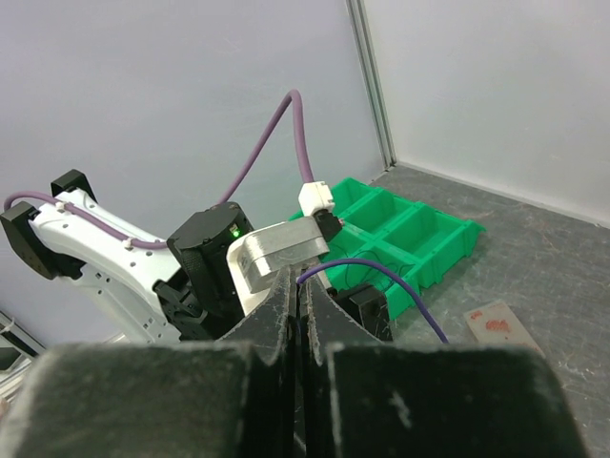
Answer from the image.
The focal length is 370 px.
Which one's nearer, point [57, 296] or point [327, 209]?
Looks like point [327, 209].
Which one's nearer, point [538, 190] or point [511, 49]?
Looks like point [511, 49].
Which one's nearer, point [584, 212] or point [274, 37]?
Looks like point [584, 212].
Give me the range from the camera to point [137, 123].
Its depth is about 753 mm.
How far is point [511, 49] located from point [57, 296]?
Around 1030 mm.
